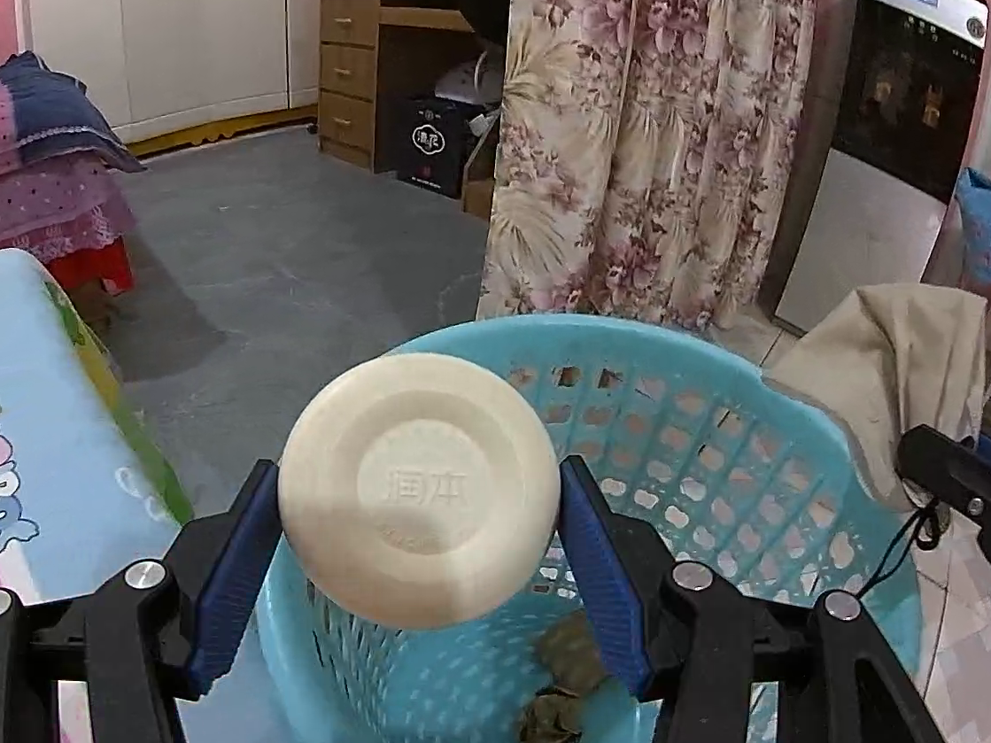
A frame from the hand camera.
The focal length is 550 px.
shallower of the turquoise basket seen at (725, 390) and the floral curtain seen at (646, 107):
the turquoise basket
the colourful cartoon cloth seen at (1, 409) depth from viewpoint:
20.5 cm
the round cream lid seen at (418, 489) camera range:
10.4 cm
